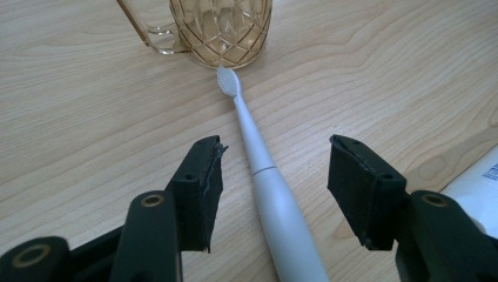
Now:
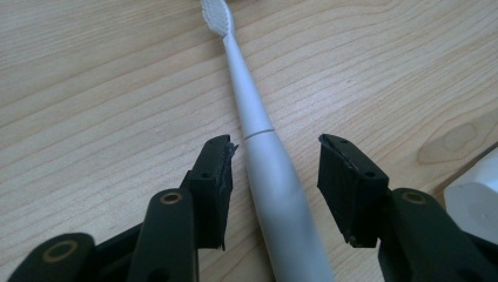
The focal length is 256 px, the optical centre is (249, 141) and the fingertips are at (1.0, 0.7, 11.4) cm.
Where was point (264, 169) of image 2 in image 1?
[269, 198]
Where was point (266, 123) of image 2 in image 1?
[269, 162]
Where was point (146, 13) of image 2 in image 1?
[174, 82]
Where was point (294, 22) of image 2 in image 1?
[288, 83]
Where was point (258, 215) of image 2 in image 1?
[266, 234]
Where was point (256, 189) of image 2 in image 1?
[264, 215]
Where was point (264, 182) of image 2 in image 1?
[270, 208]
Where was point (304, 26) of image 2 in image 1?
[296, 85]
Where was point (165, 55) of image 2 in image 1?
[188, 112]
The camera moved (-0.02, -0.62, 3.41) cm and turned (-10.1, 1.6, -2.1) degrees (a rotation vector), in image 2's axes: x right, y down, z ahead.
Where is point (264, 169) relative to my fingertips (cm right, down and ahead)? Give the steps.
Same point in image 1: (269, 198)
Lens distortion: small
Corrected for the turn = (269, 198) rotated by (10.1, -1.6, 2.1) degrees = (260, 152)
Disparity in y = 152 − 169 = -17 px
Pixels from centre = 152 − 141 = 11 px
Depth = (focal length × move down − pixels from centre × move ahead) / disparity = (256 × (-0.62) − 11 × 3.41) / (-17) = (-158.72 − 37.51) / (-17) = -196.23 / (-17) = 11.5 cm
Right of the camera = (x − centre x) × depth / focal length = (264 − 249) × 11.5 / 256 = 0.7 cm
Down from the camera = (y − centre y) × depth / focal length = (169 − 141) × 11.5 / 256 = 1.3 cm
From the fingertips = (right, down, depth) − fingertips = (0.7, 1.3, 11.5) − (1.0, 0.7, 11.4) = (-0.3, 0.6, 0.1) cm
Is that point where the fingertips would close? yes
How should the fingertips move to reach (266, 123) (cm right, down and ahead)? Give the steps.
Same point in image 1: (269, 162)
Lens distortion: small
Corrected for the turn = (269, 162) rotated by (10.1, -1.6, 2.1) degrees = (262, 117)
Disparity in y = 117 − 123 = -6 px, too small to triangulate
Depth by eye ≈ 12.8 cm
Right of the camera = (x − centre x) × depth / focal length = (266 − 249) × 12.8 / 256 = 0.9 cm
Down from the camera = (y − centre y) × depth / focal length = (123 − 141) × 12.8 / 256 = -0.9 cm
From the fingertips = (right, down, depth) − fingertips = (0.9, -0.9, 12.8) − (1.0, 0.7, 11.4) = (-0.1, -1.6, 1.4) cm
Is that point where the fingertips would close? no
